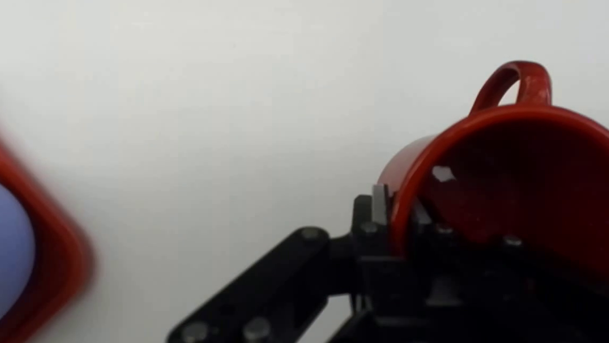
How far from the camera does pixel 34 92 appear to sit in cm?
35.1

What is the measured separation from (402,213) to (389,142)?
0.623ft

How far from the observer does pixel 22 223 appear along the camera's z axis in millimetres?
338

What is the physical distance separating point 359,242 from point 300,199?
21.1 cm

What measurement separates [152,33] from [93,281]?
0.743 feet

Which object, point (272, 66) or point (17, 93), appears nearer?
point (272, 66)

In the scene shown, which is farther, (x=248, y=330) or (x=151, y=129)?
(x=151, y=129)

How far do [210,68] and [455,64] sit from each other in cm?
20.0

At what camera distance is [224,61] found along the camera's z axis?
1.080ft

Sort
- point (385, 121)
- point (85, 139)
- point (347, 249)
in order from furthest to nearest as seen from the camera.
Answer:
point (85, 139) → point (385, 121) → point (347, 249)

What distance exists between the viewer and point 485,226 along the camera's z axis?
201 millimetres

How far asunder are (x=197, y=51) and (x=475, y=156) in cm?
24.0

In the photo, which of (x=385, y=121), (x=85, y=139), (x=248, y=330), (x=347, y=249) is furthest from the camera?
(x=85, y=139)

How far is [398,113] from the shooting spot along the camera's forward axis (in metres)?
0.316

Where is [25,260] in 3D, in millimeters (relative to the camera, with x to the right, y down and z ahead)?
(-235, 75, 338)

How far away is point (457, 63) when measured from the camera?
1.006 feet

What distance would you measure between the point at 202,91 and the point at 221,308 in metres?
0.270

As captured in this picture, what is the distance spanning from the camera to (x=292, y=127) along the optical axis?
327 mm

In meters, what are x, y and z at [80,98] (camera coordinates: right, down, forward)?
(-0.195, -0.063, 0.347)

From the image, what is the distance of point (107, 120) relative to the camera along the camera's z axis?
0.346 metres

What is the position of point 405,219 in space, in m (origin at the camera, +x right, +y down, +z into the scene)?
(0.036, 0.017, 0.137)

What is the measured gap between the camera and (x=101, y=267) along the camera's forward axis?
35.8 cm

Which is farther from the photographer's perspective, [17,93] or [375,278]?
[17,93]
